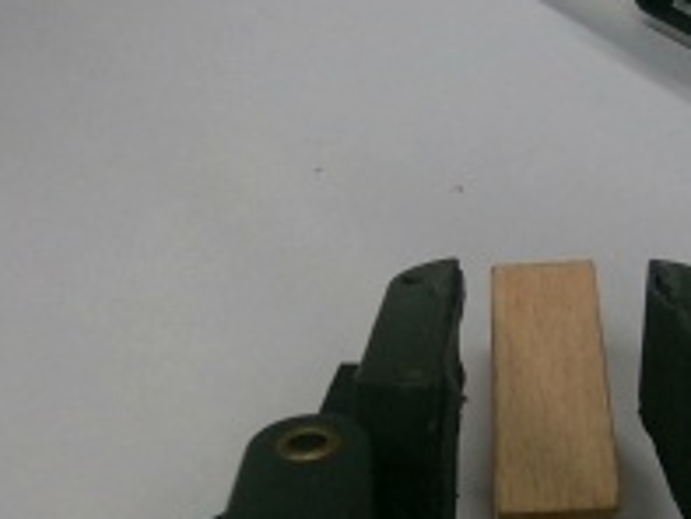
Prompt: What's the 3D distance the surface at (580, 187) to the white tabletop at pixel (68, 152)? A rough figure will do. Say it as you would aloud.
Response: eleven centimetres

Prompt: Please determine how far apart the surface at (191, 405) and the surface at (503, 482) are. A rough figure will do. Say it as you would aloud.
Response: six centimetres

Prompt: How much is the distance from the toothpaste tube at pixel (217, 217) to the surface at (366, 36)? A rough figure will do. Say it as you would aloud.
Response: not visible

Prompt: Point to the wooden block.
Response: (548, 405)

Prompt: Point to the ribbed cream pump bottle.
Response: no ribbed cream pump bottle visible

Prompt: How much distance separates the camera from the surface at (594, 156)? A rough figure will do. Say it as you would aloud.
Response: fifteen centimetres

